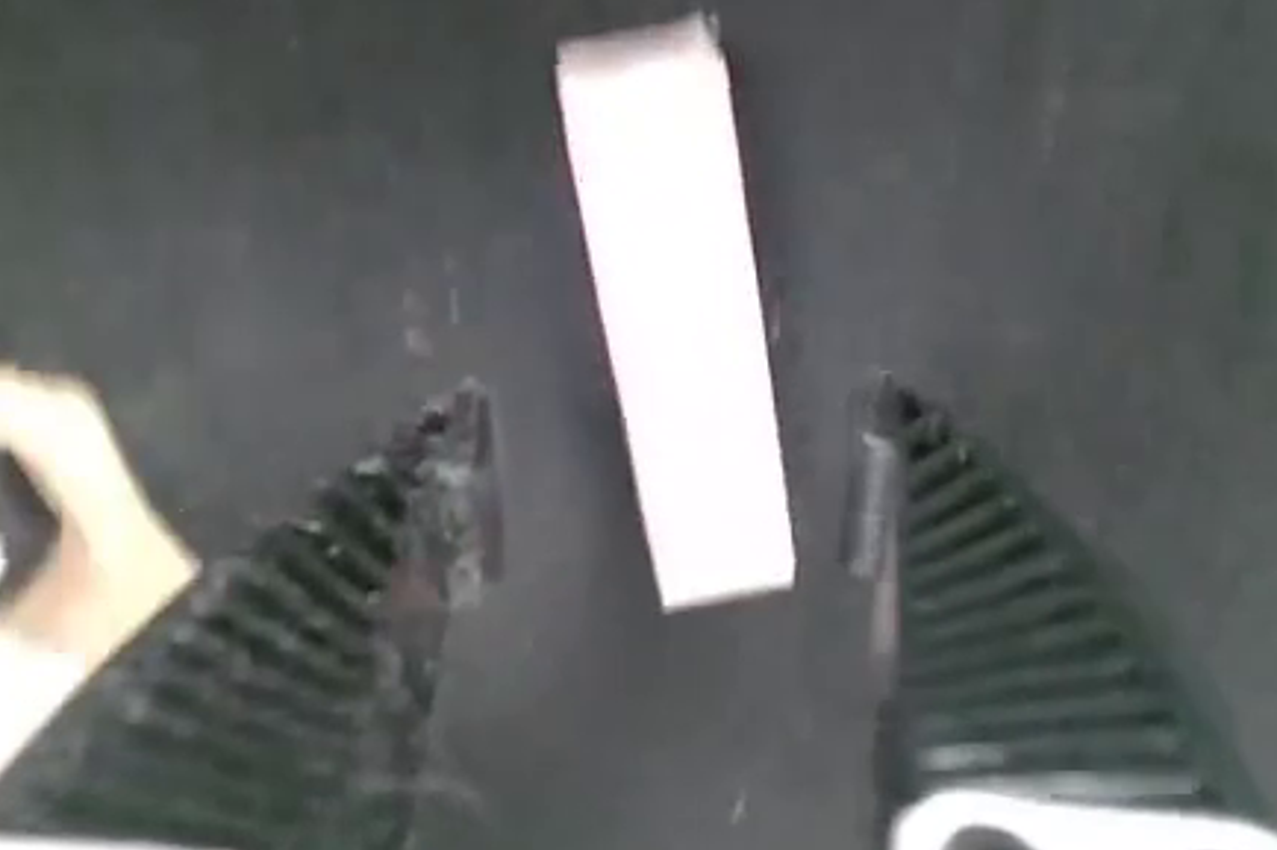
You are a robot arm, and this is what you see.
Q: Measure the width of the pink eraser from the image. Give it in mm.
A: 18
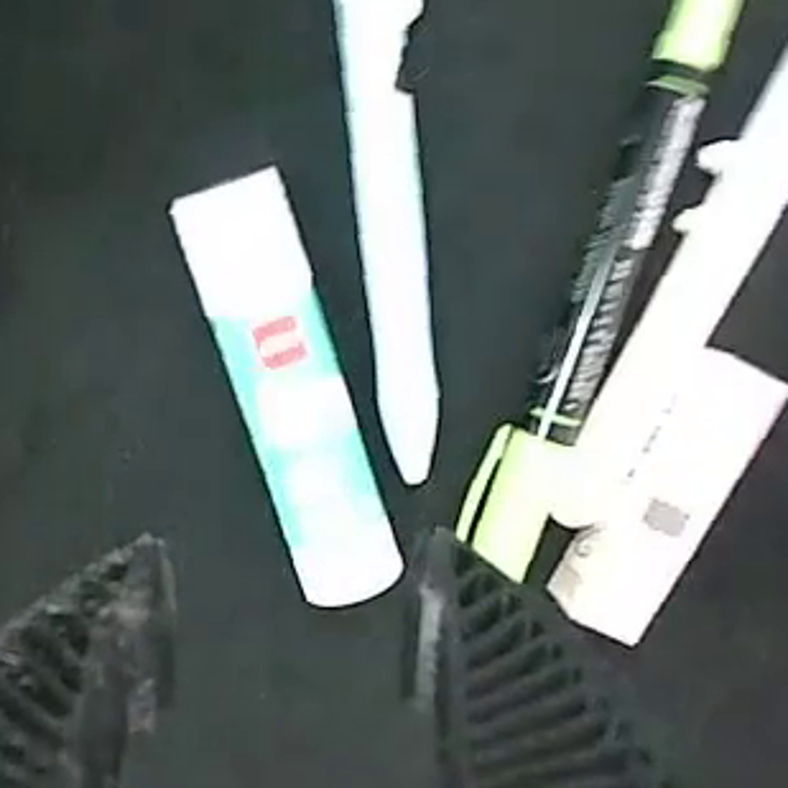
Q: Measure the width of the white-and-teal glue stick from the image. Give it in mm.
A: 20
